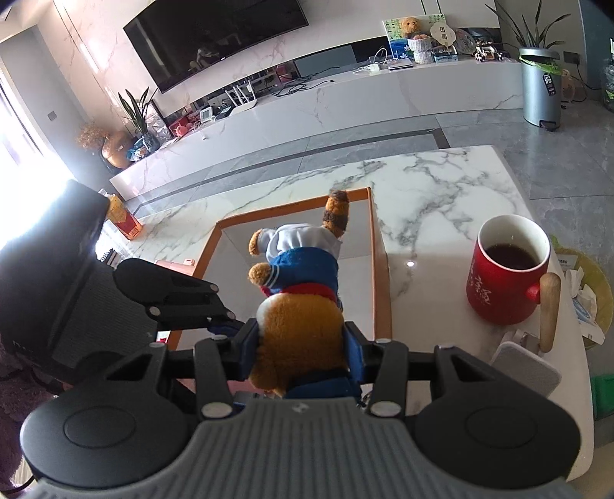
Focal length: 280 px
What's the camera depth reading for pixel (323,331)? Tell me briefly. 11.6 centimetres, roughly.
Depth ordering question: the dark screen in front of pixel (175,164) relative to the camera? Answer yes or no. Yes
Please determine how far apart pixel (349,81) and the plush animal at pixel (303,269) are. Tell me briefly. About 159.4 centimetres.
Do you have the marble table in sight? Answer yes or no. Yes
